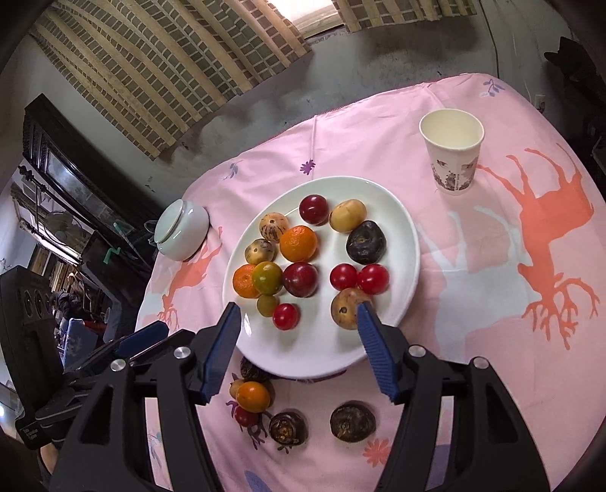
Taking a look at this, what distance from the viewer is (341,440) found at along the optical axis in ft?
0.532

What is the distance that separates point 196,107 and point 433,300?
3.521ft

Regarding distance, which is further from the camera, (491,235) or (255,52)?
(255,52)

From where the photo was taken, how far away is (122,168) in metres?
1.124

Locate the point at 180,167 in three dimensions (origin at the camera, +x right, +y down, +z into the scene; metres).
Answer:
(-0.678, -0.450, 1.137)

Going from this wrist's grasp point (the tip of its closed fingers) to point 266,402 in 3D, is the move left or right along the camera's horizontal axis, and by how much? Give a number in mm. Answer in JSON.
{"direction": "left", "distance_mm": 39}

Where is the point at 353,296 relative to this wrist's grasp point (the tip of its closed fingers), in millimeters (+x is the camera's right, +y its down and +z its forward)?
(48, 9, 79)

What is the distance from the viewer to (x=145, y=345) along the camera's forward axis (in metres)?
0.168

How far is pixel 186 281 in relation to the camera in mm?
434

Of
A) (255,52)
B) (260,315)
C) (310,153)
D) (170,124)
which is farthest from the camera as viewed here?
(170,124)

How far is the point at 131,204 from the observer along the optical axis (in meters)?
1.202

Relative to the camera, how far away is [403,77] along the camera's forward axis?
66.9 centimetres

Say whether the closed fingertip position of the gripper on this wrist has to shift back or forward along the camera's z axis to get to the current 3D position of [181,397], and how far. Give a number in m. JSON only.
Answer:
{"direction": "back", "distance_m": 0.076}

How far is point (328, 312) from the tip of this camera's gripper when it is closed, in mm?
130

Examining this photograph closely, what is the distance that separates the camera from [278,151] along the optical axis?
18.04 inches

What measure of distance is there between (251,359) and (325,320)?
95mm

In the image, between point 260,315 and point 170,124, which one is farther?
point 170,124

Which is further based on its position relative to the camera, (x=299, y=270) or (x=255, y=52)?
(x=255, y=52)

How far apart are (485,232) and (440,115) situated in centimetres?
13.9

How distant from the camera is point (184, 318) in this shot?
386 millimetres

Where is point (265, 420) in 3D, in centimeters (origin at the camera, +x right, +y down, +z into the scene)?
(-4.2, 21.0, 22.3)

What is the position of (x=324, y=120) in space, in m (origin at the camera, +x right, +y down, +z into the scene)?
(0.049, -0.265, 0.434)

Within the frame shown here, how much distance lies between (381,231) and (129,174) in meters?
1.587

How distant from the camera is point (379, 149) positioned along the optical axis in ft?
1.063

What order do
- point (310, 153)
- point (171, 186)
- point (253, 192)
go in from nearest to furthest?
point (310, 153)
point (253, 192)
point (171, 186)

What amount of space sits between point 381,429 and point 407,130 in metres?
0.399

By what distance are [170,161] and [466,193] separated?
1342mm
